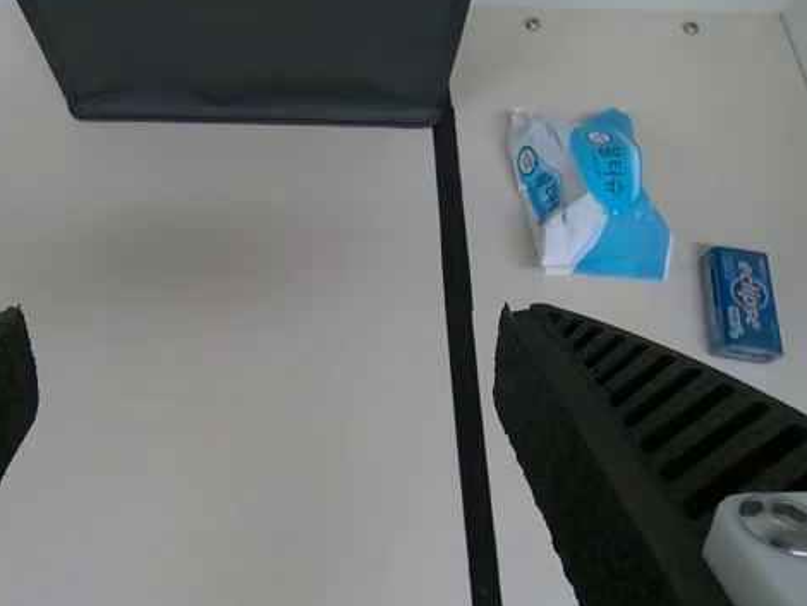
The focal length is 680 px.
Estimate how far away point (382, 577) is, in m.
0.395
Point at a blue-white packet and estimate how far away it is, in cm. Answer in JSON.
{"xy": [594, 199], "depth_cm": 44.0}
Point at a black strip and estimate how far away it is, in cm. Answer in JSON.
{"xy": [464, 354], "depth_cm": 45.6}
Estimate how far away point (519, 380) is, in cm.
10.4
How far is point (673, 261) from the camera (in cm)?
49.1
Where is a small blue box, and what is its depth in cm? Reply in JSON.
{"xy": [739, 304], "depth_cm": 45.5}
